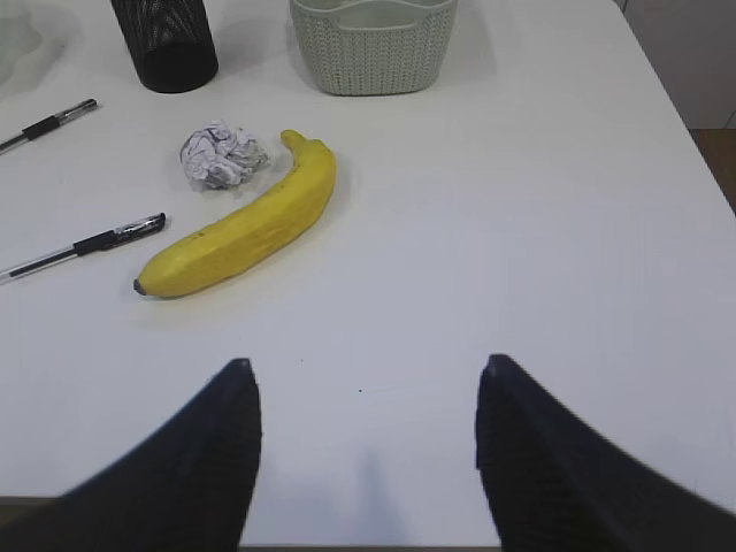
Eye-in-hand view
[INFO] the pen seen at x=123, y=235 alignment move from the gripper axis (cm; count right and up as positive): (-17.7, -9.2)
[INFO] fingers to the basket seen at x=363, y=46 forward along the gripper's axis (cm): 42.5
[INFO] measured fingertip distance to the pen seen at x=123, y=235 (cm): 36.3
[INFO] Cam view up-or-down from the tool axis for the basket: up
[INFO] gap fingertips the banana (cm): 28.8
